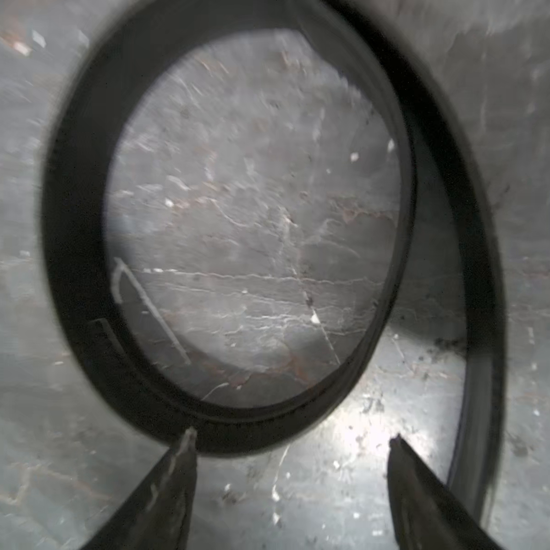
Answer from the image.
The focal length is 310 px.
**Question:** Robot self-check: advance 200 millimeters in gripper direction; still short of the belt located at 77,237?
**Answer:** No.

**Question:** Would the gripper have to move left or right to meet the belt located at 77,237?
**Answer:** Left.

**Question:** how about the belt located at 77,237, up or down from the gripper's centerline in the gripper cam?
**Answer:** Up.

